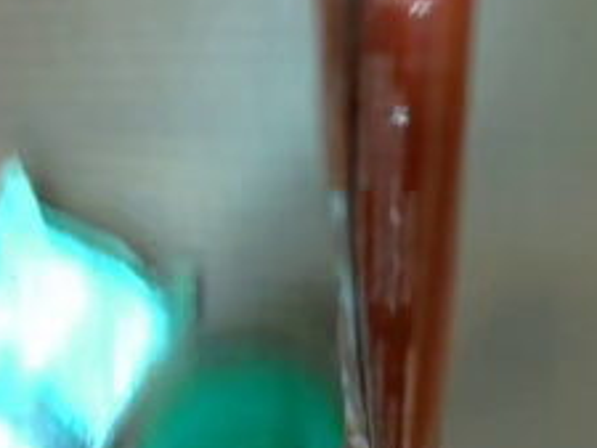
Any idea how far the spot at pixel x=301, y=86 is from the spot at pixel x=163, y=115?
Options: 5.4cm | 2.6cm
5.4cm
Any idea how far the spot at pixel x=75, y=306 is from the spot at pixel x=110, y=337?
1.8cm
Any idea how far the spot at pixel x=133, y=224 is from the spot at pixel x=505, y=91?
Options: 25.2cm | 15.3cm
15.3cm
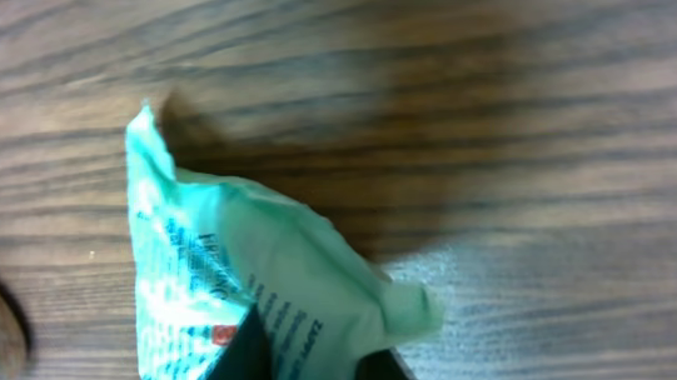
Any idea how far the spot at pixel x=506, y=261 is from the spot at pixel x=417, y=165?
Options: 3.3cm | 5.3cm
3.3cm
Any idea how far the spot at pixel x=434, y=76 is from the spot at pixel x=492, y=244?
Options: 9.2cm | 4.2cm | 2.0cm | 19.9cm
4.2cm
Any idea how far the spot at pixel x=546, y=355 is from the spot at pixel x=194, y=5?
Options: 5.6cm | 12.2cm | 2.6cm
12.2cm
